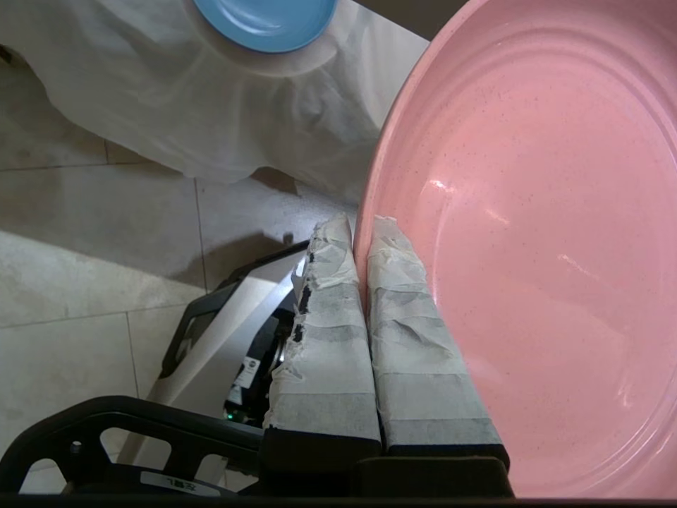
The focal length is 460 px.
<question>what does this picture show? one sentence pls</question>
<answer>A taped two-finger gripper at the edge of a pink basin, with a blue plate on a white-draped surface and a tiled floor behind.</answer>
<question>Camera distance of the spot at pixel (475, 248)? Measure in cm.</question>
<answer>16.7 cm.</answer>
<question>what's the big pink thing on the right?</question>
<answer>A pink basin or bowl</answer>
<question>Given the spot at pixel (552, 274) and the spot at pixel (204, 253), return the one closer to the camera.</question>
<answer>The spot at pixel (552, 274), it seems.</answer>
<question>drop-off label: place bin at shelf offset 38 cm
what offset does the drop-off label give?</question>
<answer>The label gives an offset of 38 cm.</answer>
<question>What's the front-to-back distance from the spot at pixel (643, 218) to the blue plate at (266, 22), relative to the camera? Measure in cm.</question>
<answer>The blue plate at (266, 22) is farther by 38.8 cm.</answer>
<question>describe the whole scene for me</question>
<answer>A gripper with two fingers wrapped in worn whitish tape is at the rim of a large pink basin on the right. A blue plate sits on a surface draped in white cloth at the top. Below is a light tiled floor, with some black and silver equipment at the lower left.</answer>
